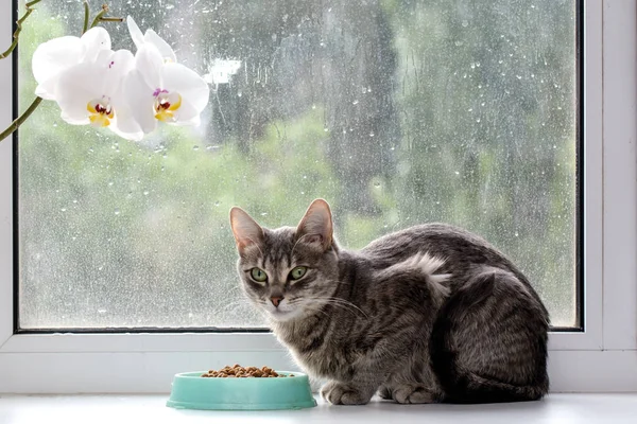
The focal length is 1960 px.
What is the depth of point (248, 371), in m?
2.051
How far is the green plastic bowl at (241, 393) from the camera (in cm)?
201.3
